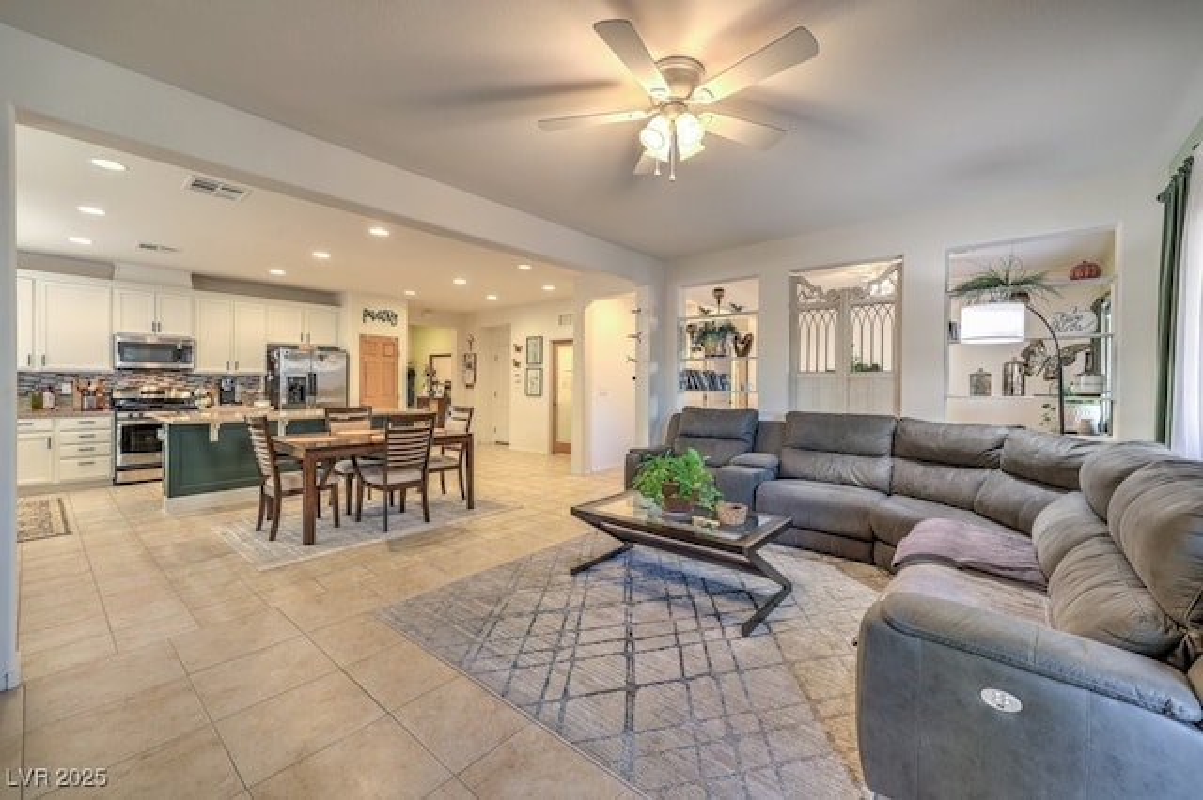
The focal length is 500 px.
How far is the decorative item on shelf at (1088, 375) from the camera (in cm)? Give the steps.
Opposite edges: (1092, 347), (1092, 396)
Actual size ≈ 34.0 cm
Size in pixels = 396 - 347 = 49 px
Distance = focal length * actual size / size in pixels = 500 * 34.0 / 49 = 346.9 cm
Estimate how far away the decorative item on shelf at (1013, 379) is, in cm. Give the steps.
Opposite edges: (1012, 358), (1012, 396)
Actual size ≈ 32.0 cm
Size in pixels = 396 - 358 = 38 px
Distance = focal length * actual size / size in pixels = 500 * 32.0 / 38 = 421.1 cm
